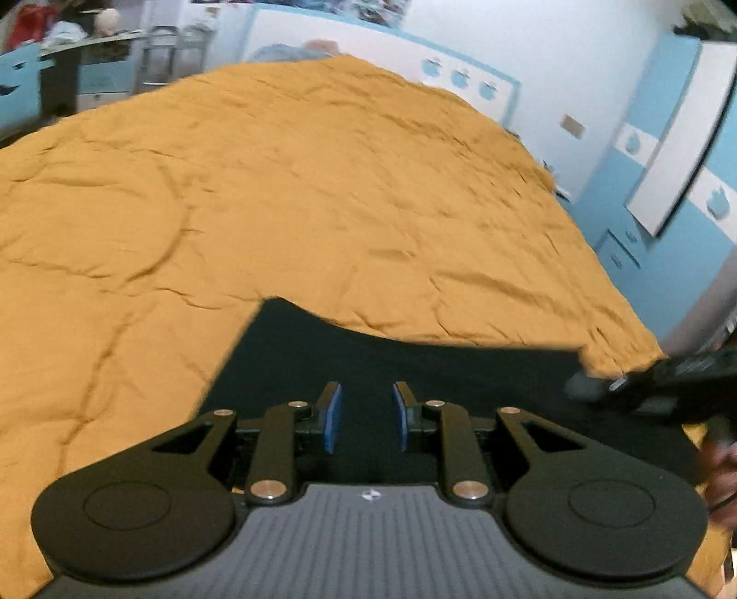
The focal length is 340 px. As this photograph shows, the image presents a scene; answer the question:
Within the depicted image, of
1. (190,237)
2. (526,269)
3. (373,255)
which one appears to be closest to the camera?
(190,237)

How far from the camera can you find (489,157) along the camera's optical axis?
121.7 cm

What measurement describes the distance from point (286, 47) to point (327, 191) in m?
1.120

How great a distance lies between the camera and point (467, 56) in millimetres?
1459

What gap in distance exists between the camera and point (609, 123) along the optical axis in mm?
1621

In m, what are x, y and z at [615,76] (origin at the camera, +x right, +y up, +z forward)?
(1.585, 1.470, 1.392)

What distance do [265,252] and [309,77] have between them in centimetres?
103.4

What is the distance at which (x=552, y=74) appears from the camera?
58.03 inches

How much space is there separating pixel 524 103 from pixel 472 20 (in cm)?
58.4

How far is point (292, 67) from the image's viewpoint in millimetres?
1059

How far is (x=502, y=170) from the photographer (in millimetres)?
1153

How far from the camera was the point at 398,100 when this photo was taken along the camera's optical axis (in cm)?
119.7

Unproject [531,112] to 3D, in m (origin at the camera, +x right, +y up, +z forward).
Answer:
(0.979, 1.158, 1.656)

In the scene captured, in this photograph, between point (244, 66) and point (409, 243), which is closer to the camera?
point (409, 243)

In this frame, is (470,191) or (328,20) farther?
(328,20)

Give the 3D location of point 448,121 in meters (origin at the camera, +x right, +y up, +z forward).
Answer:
(0.327, 0.746, 1.223)

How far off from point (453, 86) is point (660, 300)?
1564 mm

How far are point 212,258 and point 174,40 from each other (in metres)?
1.536

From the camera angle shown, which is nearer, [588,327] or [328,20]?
[588,327]

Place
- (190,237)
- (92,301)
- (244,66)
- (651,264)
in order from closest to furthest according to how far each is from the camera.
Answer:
(92,301) < (190,237) < (244,66) < (651,264)

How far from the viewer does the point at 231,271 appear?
36.2 centimetres

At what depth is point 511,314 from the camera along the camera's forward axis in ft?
1.534

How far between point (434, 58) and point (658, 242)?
1530 mm
